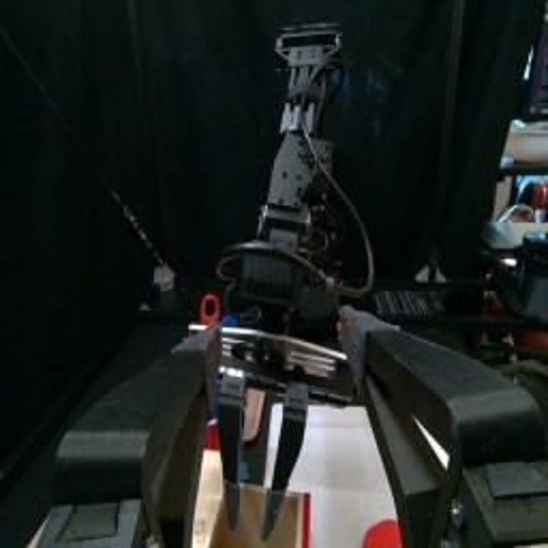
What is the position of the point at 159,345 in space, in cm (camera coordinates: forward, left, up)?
(66.9, 22.9, -10.6)

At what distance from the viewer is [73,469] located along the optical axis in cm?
6.9

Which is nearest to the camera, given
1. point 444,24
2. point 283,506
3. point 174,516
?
point 174,516

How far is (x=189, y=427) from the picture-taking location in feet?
0.375

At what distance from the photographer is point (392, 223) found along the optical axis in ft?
2.702

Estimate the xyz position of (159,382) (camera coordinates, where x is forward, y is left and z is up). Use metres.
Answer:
(0.094, 0.032, -0.023)

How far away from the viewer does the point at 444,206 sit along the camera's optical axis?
779 mm

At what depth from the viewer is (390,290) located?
76.9 cm

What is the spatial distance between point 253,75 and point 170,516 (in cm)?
80.1

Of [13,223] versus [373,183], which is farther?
[373,183]

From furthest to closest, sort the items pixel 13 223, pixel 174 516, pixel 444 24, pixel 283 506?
pixel 444 24, pixel 13 223, pixel 283 506, pixel 174 516

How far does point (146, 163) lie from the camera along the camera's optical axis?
0.822 m

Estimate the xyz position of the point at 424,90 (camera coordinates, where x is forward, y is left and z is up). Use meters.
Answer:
(0.745, -0.339, 0.310)

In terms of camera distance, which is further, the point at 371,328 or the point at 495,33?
the point at 495,33

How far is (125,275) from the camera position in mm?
748

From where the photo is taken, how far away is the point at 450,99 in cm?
71.5

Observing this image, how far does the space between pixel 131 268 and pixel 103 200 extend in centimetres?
14.0

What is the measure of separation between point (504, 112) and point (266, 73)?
528 millimetres

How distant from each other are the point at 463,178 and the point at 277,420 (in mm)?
612

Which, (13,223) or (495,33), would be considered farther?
(495,33)

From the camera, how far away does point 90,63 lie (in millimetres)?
652

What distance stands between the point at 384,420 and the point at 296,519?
0.745ft

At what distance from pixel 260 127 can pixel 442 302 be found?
514 millimetres
